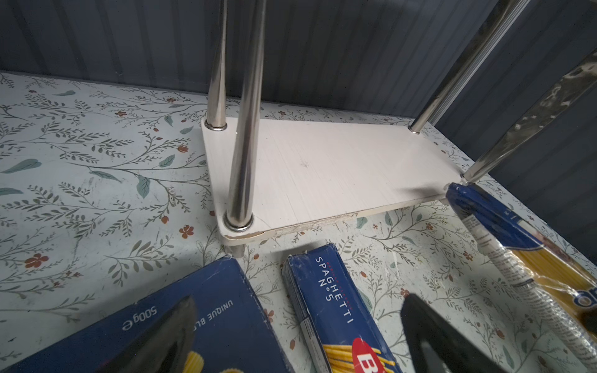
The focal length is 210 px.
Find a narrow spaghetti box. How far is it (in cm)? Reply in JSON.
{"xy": [347, 345], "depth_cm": 19.1}
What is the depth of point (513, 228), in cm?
25.3
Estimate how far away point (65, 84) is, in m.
0.365
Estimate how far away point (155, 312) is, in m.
0.142
